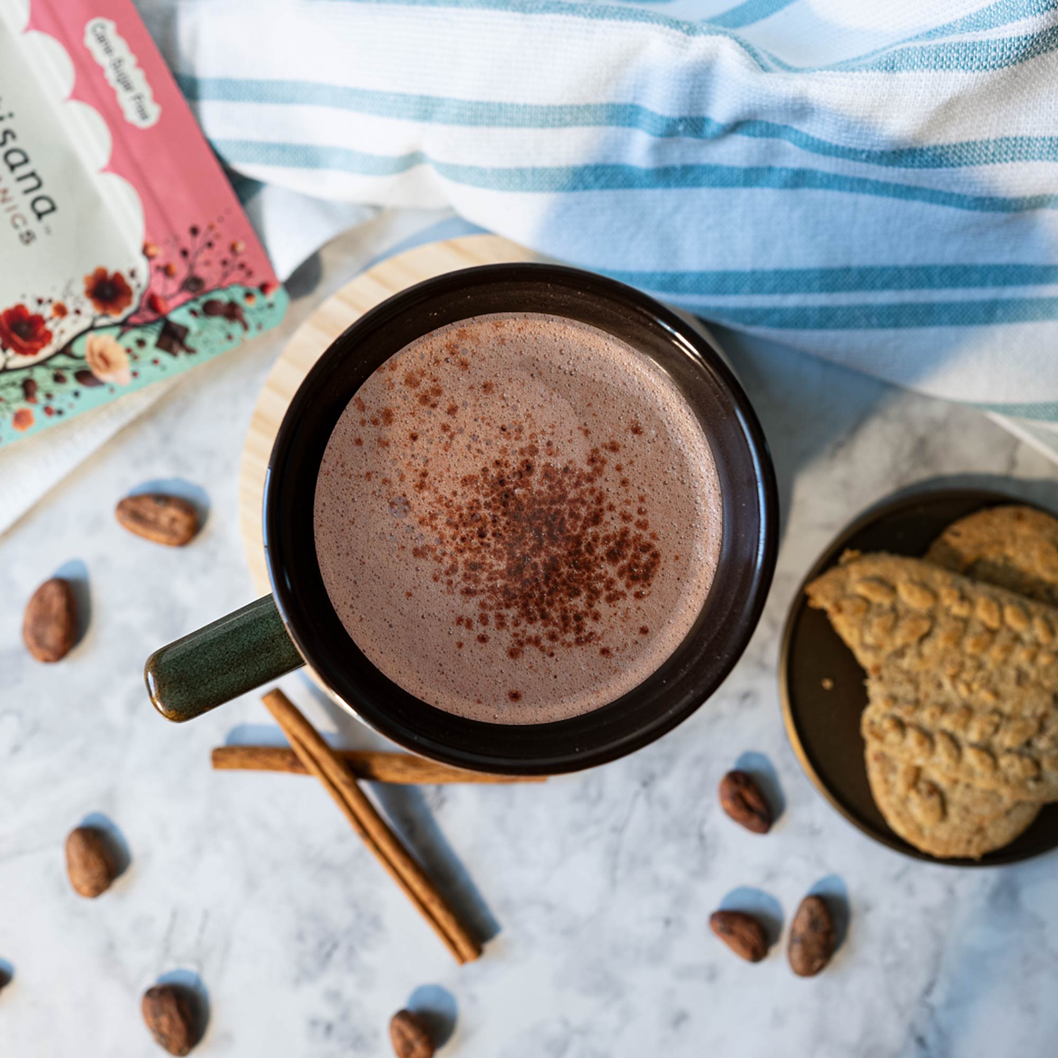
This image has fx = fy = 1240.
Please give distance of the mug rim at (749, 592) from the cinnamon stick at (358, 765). Around 4.8 inches
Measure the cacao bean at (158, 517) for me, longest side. Around 0.8 inches
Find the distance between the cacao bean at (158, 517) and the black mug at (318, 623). Around 3.4 inches
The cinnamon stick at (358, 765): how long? Around 3.3 inches
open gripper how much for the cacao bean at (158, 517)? Around 0.5 inches
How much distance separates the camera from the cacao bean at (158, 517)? Around 12.3 inches
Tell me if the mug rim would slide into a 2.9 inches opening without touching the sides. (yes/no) No
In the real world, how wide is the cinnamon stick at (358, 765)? Around 0.3 inches
